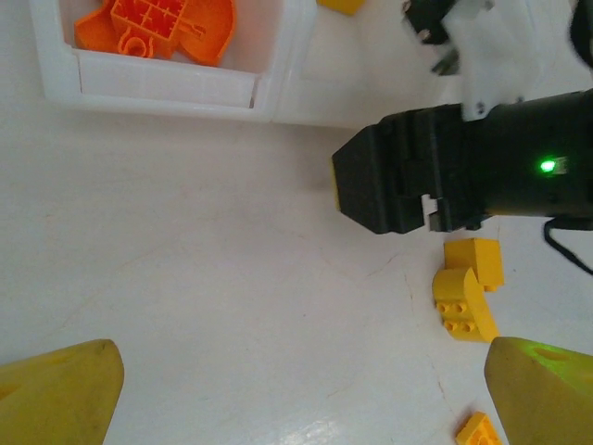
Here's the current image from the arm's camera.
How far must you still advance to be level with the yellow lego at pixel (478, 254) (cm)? roughly 17.9 cm
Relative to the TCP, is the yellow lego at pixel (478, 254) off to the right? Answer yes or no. yes
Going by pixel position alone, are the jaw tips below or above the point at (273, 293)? below
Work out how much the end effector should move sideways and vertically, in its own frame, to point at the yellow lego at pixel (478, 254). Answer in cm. right: 14.1 cm; down: 7.5 cm
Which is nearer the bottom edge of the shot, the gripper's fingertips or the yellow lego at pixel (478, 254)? the gripper's fingertips
